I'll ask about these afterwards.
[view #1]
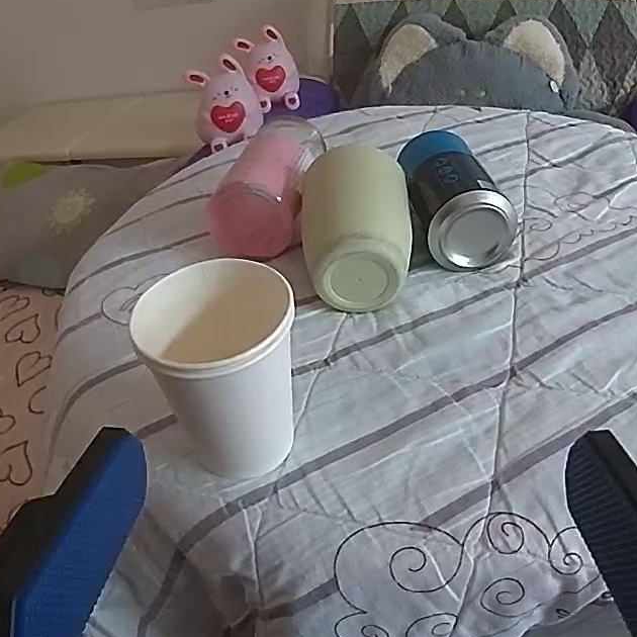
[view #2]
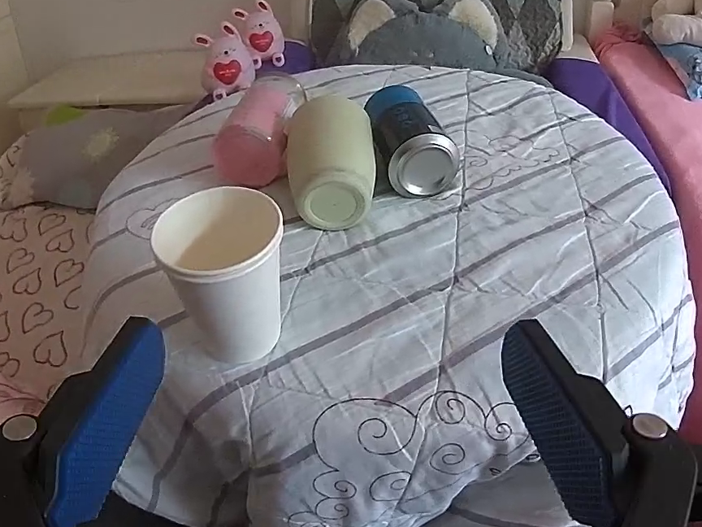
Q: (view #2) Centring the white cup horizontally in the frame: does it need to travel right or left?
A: right
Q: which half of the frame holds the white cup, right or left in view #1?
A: left
